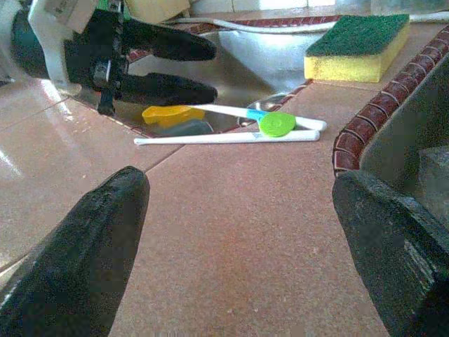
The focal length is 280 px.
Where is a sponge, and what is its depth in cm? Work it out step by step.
Location: (358, 50)
Edge pixels: (308, 48), (400, 48)
Apparent span = 400 - 308 = 92 px
Real span ≈ 8.2 cm
Distance = focal length * real span / apparent span = 280 * 8.2 / 92 = 25.0 cm
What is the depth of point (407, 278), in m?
0.06
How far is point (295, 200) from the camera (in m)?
0.15
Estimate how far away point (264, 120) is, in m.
0.21
